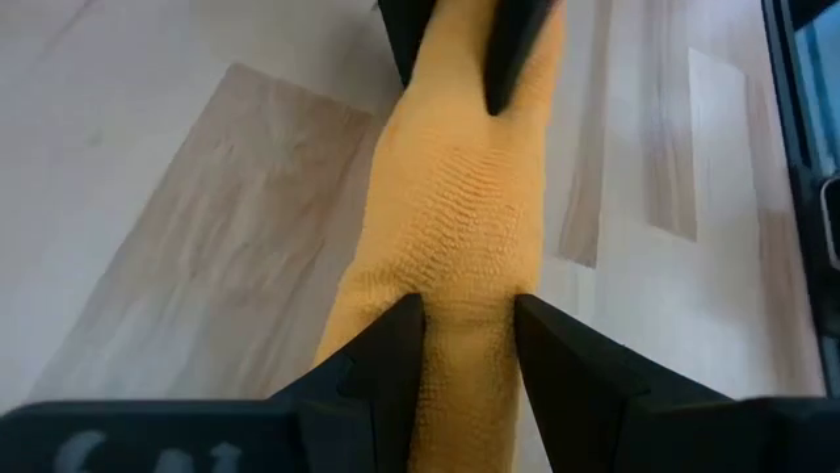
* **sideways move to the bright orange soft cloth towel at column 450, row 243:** left 0.3 cm
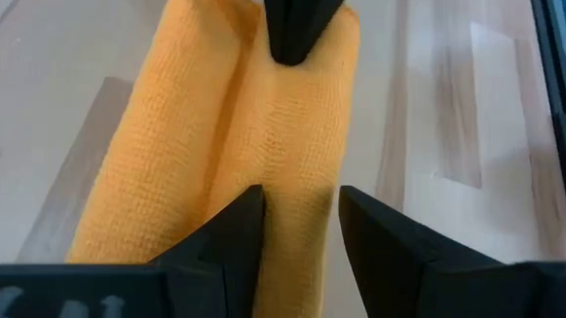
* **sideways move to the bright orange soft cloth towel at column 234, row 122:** left 2.4 cm
